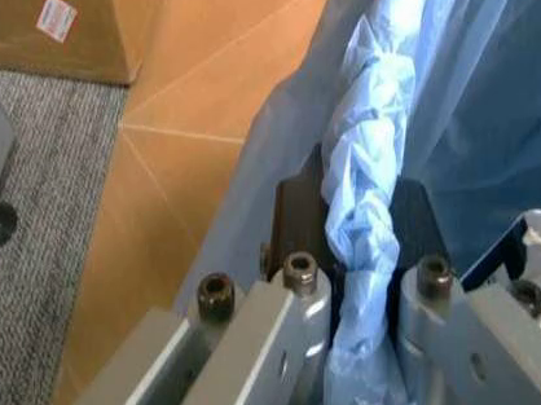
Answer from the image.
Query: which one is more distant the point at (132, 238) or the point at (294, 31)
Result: the point at (294, 31)
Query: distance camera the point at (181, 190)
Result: 0.488 metres
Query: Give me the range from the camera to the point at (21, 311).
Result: 0.428 metres
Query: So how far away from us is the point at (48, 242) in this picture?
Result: 0.454 metres
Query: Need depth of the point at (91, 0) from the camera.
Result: 0.443 metres
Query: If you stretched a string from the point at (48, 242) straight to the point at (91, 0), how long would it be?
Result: 0.192 metres
